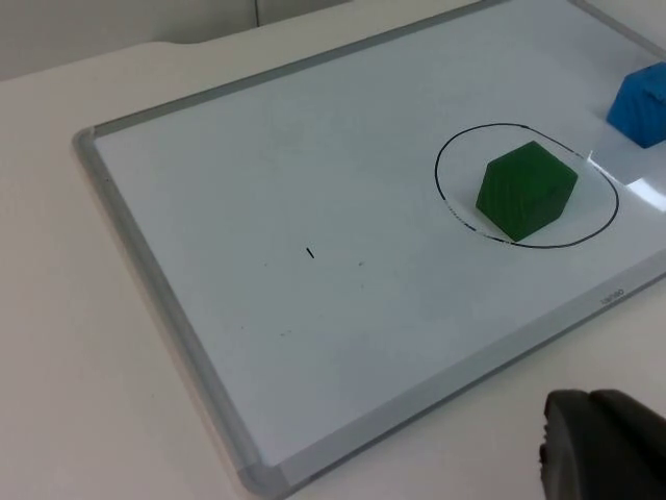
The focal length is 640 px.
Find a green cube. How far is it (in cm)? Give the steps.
Pixel: (527, 191)
Opposite edges: (496, 226), (551, 154)
Span in the image = sqrt((551 - 496)^2 + (226 - 154)^2) = 91 px
Actual span ≈ 6.9 cm
Depth = focal length * actual span / span in the image = 640 * 6.9 / 91 = 48.5 cm
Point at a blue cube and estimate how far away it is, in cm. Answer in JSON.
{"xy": [640, 101], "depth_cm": 57.0}
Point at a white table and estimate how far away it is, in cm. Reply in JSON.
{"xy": [61, 344], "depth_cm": 45.1}
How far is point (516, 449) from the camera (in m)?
0.403
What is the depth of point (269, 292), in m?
0.479
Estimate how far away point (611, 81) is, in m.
0.656
